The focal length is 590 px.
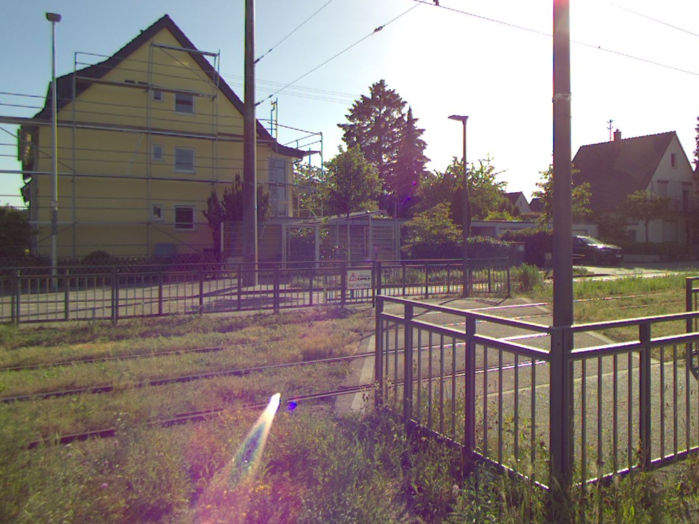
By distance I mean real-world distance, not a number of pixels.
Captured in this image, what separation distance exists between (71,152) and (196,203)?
588 centimetres

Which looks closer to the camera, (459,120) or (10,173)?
(459,120)

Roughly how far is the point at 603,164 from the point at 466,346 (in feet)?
146

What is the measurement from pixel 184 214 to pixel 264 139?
20.1 feet

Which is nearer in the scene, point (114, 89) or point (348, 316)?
point (348, 316)

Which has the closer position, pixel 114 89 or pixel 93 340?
pixel 93 340

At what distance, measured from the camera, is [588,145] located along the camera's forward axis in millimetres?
50426

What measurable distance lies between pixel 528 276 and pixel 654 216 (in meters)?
33.1

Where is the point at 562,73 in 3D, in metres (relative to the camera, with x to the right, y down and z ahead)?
(1.22, -1.04, 3.28)

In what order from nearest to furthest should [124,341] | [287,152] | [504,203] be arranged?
[124,341]
[287,152]
[504,203]

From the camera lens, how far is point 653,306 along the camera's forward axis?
11.6m

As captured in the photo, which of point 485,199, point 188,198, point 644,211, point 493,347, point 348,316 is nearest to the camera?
point 493,347

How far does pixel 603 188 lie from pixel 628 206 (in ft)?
25.3

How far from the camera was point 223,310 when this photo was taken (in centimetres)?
1330

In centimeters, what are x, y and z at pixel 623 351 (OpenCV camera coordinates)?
(358, 112, 758)

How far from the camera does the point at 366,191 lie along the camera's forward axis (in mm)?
21784

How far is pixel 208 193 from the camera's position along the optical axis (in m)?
29.9

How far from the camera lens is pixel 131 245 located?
93.1 feet

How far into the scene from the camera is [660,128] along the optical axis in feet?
147

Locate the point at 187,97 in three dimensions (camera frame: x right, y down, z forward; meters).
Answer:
(-8.67, -8.53, 31.98)

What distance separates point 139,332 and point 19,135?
23.2 m

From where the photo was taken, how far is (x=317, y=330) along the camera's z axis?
9.71 m

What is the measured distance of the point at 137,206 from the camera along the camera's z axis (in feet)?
93.4
